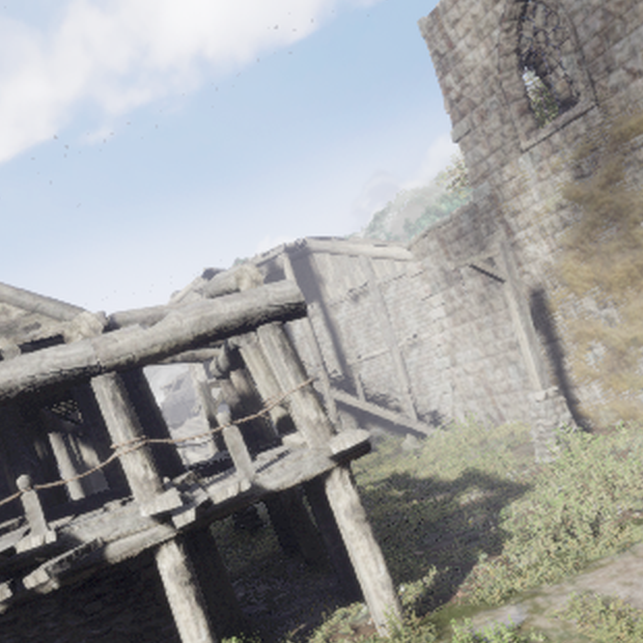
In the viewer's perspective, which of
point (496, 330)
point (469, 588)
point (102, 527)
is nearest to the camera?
point (102, 527)

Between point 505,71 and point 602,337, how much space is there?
667cm

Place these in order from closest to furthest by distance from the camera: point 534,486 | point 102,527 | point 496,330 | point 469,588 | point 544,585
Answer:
point 102,527, point 544,585, point 469,588, point 534,486, point 496,330

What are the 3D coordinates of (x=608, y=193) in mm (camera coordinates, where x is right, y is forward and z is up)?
(5960, 16093, 2507)

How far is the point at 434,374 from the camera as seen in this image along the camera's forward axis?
29425 mm

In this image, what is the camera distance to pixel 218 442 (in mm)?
19190

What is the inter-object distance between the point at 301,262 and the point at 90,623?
24.0 metres

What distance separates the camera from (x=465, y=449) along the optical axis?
21.4 m

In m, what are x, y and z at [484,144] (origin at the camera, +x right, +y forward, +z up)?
(3.91, 18.76, 4.26)

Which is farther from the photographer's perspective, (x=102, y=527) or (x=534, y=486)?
(x=534, y=486)

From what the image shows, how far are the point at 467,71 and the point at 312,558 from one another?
12.9m

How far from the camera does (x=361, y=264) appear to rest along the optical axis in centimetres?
3074

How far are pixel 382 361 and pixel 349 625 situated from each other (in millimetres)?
21094

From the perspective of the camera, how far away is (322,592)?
1150 centimetres

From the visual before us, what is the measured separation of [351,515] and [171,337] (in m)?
3.35

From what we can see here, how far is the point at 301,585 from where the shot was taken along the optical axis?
1228cm

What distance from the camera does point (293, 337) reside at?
32426 millimetres

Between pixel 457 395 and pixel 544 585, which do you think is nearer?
pixel 544 585

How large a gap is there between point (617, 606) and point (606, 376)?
10458 millimetres

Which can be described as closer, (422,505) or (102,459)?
(102,459)

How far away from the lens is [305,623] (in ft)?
33.3

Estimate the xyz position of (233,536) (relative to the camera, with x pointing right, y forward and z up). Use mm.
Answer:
(-2708, 19274, -6593)

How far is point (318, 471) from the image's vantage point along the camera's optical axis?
857 cm
